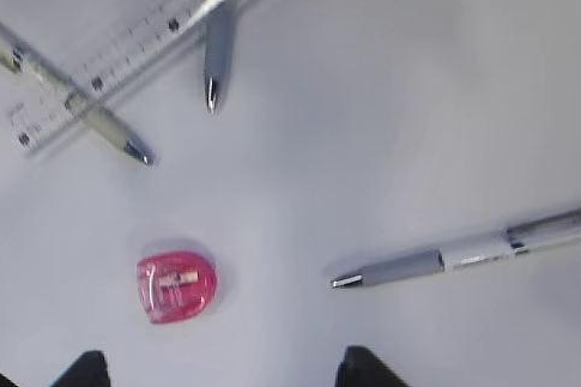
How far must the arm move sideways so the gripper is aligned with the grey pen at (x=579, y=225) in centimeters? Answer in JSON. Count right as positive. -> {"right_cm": 17.5}
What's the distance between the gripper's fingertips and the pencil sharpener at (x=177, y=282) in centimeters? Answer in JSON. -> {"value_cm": 18.6}
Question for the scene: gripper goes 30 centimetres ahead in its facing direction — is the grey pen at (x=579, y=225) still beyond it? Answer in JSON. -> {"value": false}
